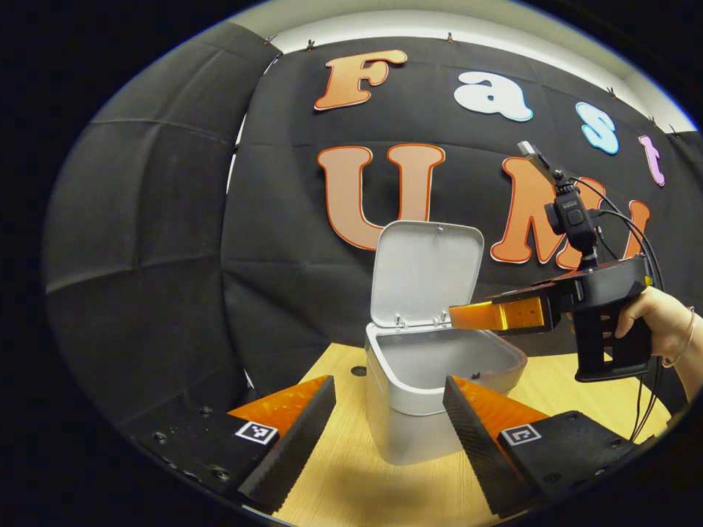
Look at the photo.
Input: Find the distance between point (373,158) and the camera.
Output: Roughly 54.4 cm from the viewpoint.
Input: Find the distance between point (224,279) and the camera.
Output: Roughly 67.7 cm from the viewpoint.
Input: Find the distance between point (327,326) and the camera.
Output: Roughly 76.9 cm from the viewpoint.
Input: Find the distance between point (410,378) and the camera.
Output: Roughly 46.2 cm from the viewpoint.
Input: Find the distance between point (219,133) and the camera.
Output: Roughly 51.8 cm from the viewpoint.
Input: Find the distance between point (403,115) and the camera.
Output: Roughly 49.9 cm from the viewpoint.
